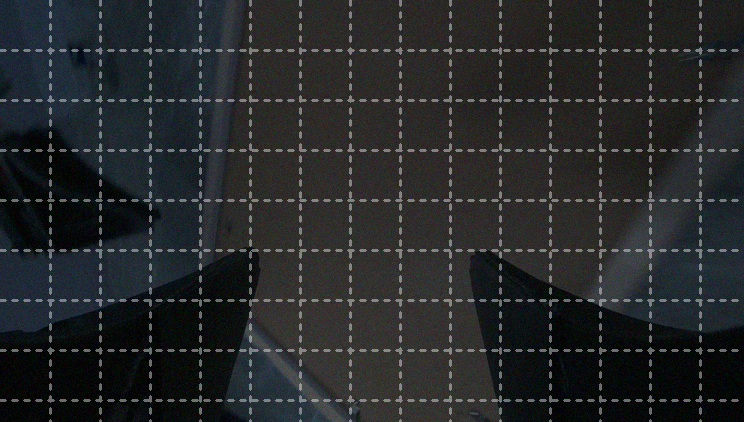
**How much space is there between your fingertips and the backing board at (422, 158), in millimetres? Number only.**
117

